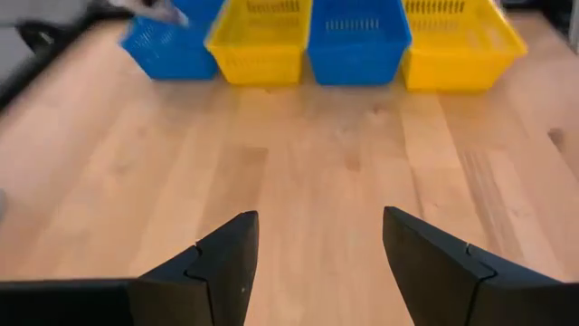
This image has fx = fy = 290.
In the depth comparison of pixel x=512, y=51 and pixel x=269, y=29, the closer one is pixel x=512, y=51.
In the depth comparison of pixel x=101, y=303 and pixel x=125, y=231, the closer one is pixel x=101, y=303.
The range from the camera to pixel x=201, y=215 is 25.9cm.
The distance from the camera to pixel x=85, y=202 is 27.6cm.
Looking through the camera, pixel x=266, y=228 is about 24.6cm away.
